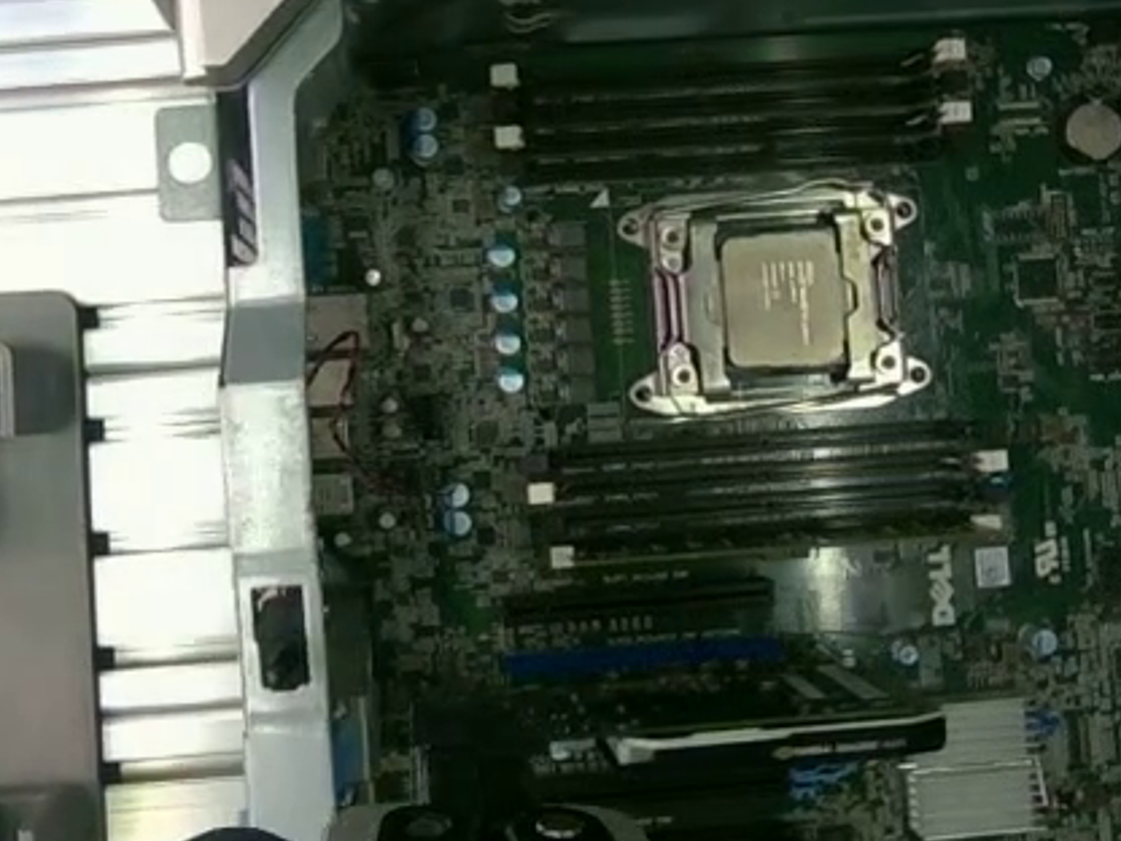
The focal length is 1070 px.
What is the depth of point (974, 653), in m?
0.358
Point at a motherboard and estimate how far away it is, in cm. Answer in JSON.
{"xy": [747, 384], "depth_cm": 35.5}
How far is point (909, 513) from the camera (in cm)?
35.6
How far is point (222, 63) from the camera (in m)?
0.212
